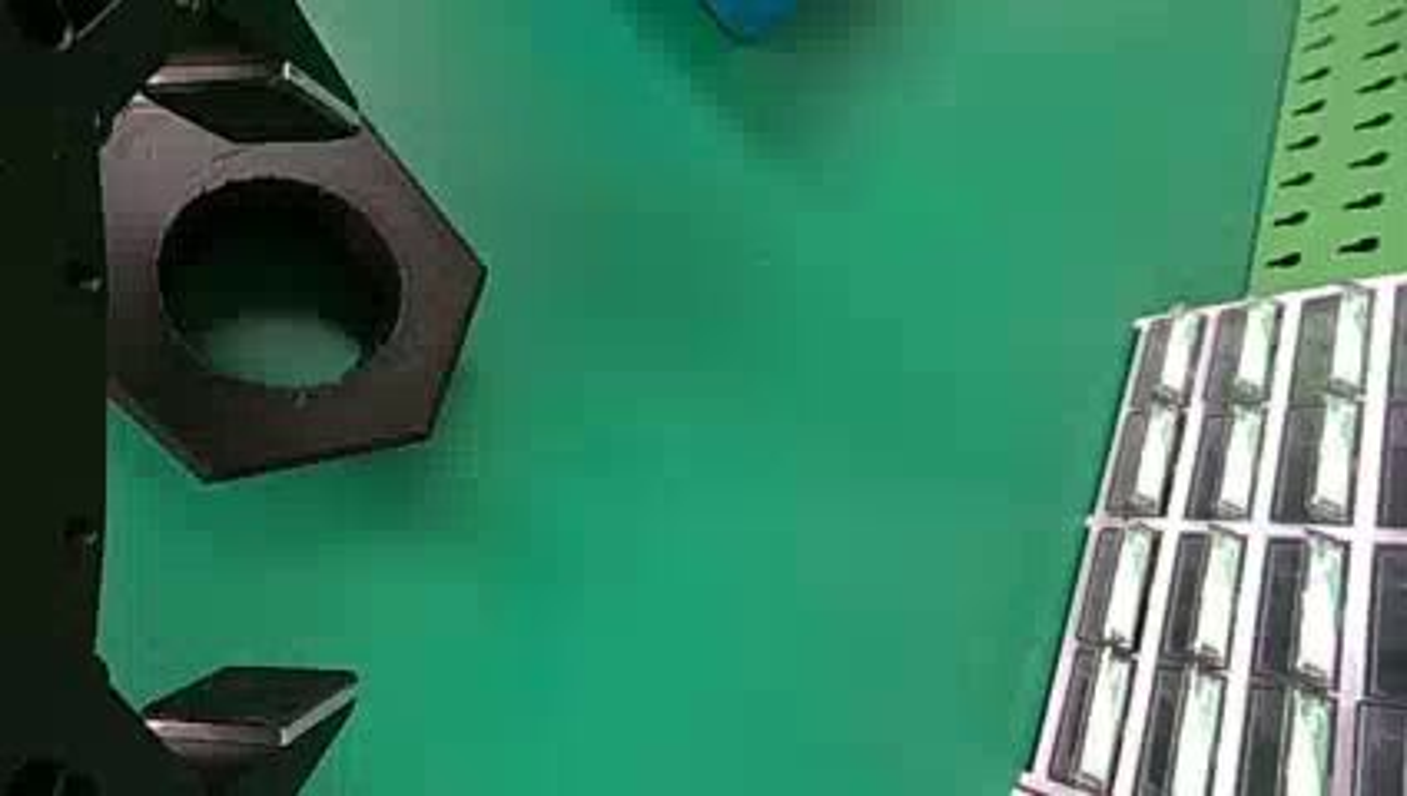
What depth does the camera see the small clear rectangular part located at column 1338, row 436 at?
14.7 inches

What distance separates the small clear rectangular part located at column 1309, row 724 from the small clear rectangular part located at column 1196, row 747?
1.9 inches

